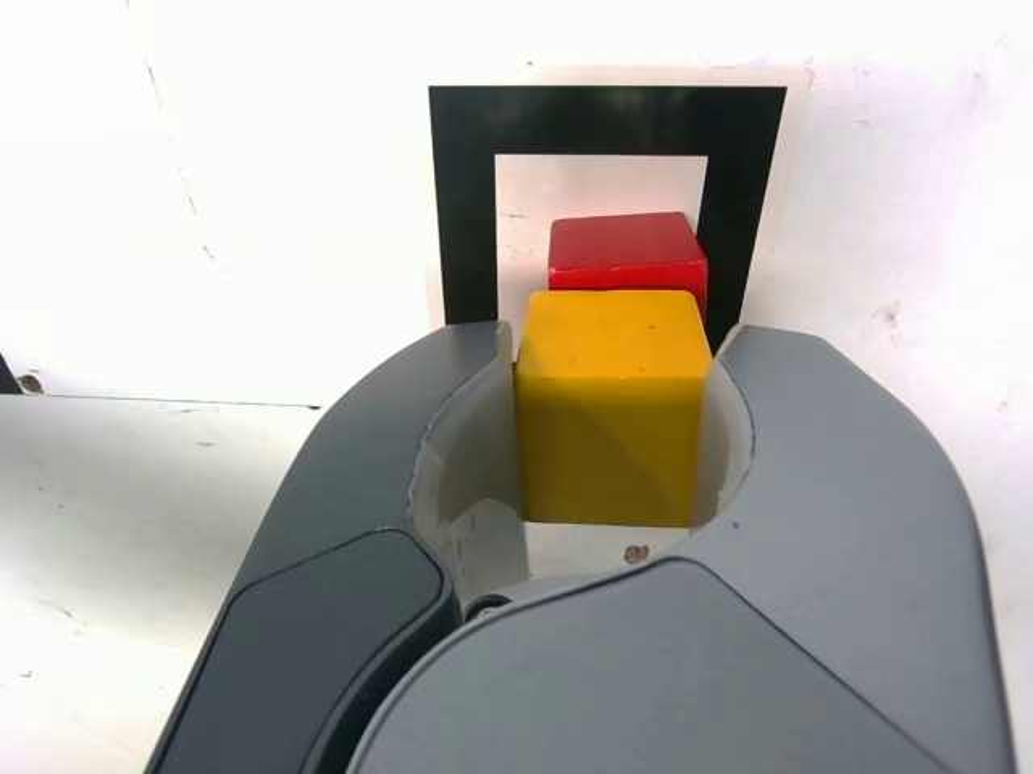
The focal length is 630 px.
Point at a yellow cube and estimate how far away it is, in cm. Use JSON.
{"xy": [615, 362], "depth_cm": 12.2}
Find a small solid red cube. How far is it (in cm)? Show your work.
Pixel: (651, 250)
Endpoints: (549, 266), (706, 266)
Size in pixels = 706 − 549 = 157 px
True size ≈ 3.9 cm
Distance from the camera = focal length × true size / size in pixels = 630 × 3.9 / 157 = 15.6 cm
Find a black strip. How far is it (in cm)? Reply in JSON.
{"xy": [727, 124], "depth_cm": 17.4}
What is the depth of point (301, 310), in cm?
21.5
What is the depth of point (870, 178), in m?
0.180
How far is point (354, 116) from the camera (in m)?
0.179
